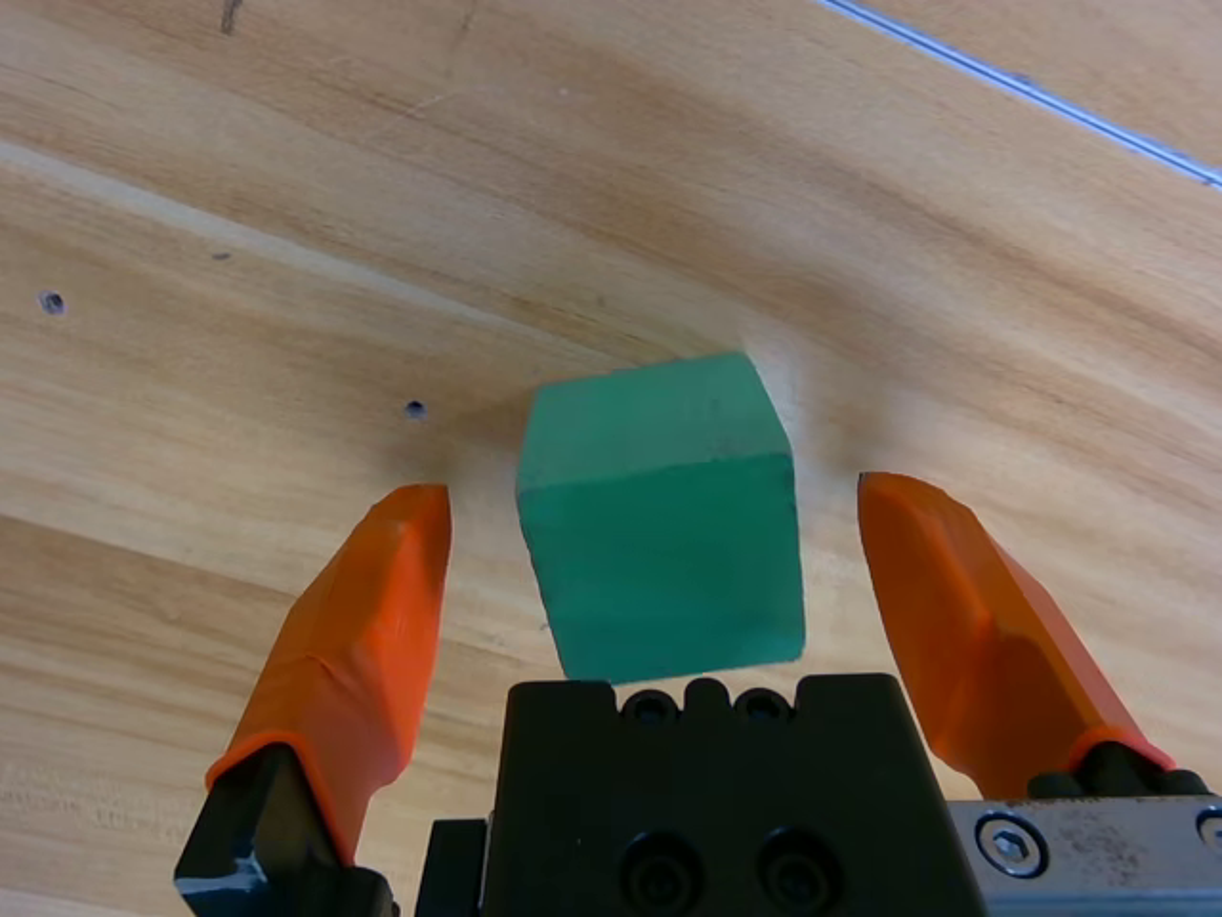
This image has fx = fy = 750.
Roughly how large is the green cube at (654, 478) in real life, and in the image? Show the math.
Actual size ≈ 5.5 cm
Edges: (640, 369), (682, 676)
Size in pixels = √((682 - 640)² + (676 - 369)²) = 310 px
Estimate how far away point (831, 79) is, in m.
0.120
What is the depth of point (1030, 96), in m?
0.121
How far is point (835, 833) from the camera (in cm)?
6.5
